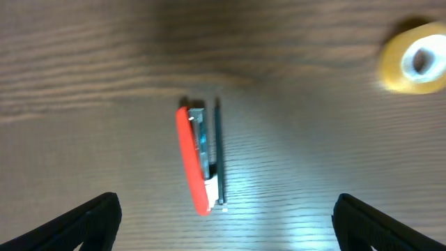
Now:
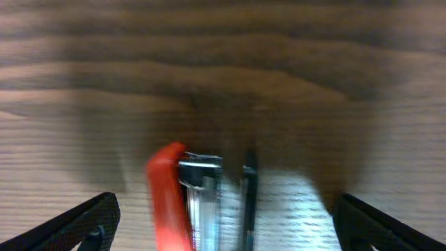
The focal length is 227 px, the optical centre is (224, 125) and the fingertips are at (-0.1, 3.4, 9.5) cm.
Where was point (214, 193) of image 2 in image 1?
[202, 120]
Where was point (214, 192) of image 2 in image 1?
[202, 120]
